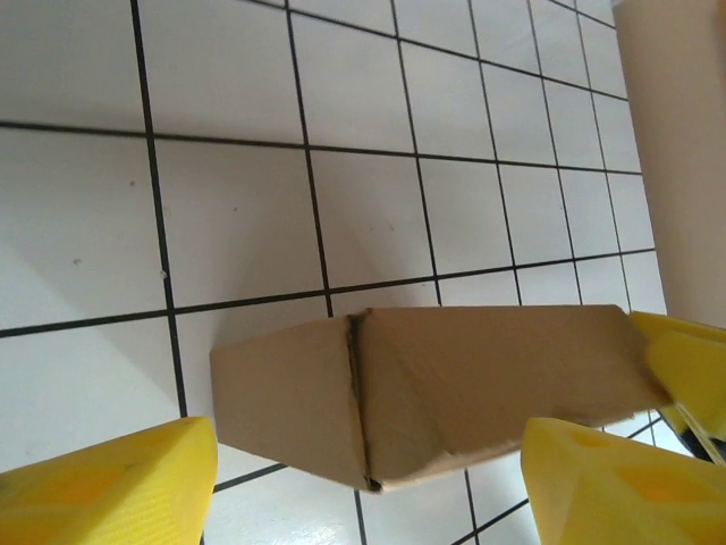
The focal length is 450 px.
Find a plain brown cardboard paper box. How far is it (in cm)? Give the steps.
Location: (379, 397)
Endpoints: (419, 308), (454, 468)
Size in pixels = sqrt((454 - 419)^2 + (468 - 308)^2) = 164 px
Actual size: about 4.7 cm
Depth = focal length * actual size / size in pixels = 450 * 4.7 / 164 = 12.9 cm
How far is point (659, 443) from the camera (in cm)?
52.1
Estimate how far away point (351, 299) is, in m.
0.312
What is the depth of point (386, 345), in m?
0.127
